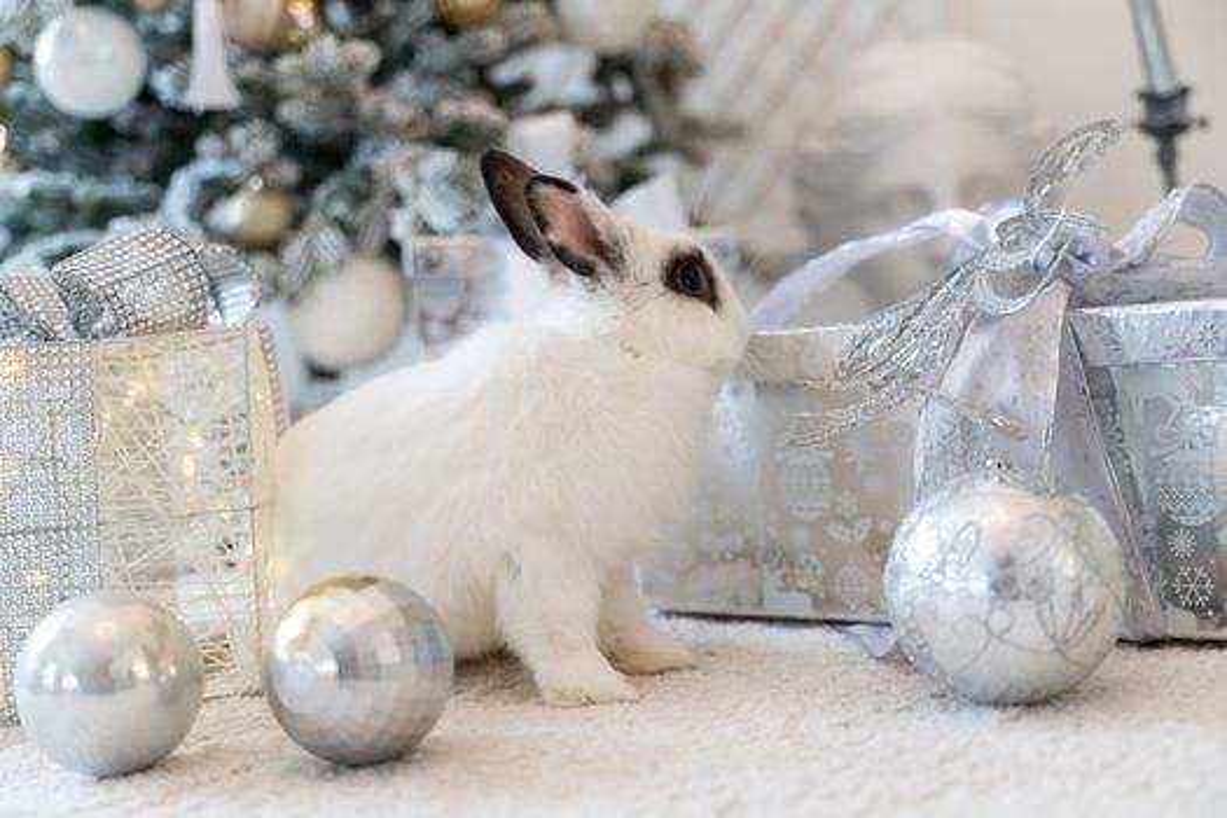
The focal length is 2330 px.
will need to grip the large silver bauble near x=1006, y=590, how wide is it
a) 10 centimeters b) 38 centimeters c) 19 centimeters
Answer:
a
will need to grip the white ornament on tree near x=349, y=314, how wide is it
a) 48 centimeters b) 27 centimeters c) 15 centimeters d) 9 centimeters
Answer:
d
narrower than 9 centimeters, the gold ornament on tree near x=255, y=216?
a) No b) Yes
Answer:
b
What's the z-distance of the gold ornament on tree near x=255, y=216 from the camera?
a) 155 centimeters b) 289 centimeters
Answer:
a
